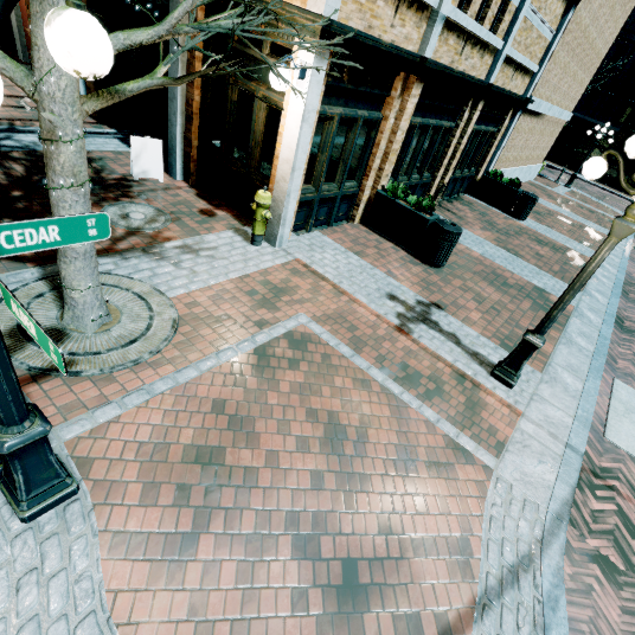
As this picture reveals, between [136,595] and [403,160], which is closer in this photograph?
[136,595]

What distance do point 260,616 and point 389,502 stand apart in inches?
58.7

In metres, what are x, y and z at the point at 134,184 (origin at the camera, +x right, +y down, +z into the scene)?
(-3.51, -2.55, 7.72)

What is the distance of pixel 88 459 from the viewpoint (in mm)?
3312

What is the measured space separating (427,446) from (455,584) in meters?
1.40

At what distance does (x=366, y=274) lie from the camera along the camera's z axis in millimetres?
7227

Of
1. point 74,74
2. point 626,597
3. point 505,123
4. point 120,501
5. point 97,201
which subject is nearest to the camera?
point 74,74

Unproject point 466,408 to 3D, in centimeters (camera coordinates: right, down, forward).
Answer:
(203, 124, 498)

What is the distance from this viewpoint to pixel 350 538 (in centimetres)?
330

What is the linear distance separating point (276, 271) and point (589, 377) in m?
5.75

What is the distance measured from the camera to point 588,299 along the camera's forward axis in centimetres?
929

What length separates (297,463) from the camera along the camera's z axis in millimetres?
3702

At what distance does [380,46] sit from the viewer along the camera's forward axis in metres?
6.21

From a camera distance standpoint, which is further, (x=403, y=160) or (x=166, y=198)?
(x=403, y=160)

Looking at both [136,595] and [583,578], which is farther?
[583,578]

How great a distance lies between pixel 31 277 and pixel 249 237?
3348mm

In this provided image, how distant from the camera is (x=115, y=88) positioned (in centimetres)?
355

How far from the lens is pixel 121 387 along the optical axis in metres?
3.95

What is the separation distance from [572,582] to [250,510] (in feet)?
10.8

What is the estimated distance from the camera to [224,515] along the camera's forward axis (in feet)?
10.5

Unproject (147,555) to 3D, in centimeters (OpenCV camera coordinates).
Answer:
(-129, 182, 288)

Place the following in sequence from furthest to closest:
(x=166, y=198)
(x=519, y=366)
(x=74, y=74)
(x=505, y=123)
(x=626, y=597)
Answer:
(x=505, y=123) → (x=166, y=198) → (x=519, y=366) → (x=626, y=597) → (x=74, y=74)

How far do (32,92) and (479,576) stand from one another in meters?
5.54
